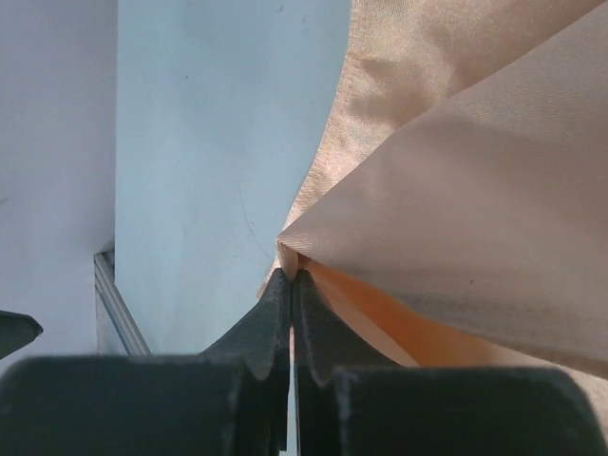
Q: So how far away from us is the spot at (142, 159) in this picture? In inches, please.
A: Roughly 15.4 in.
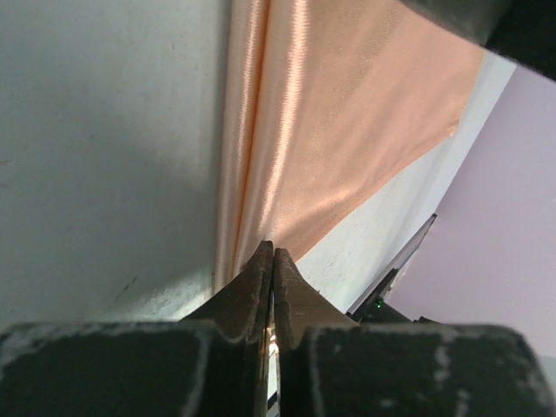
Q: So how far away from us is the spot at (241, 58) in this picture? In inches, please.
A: Roughly 3.4 in.
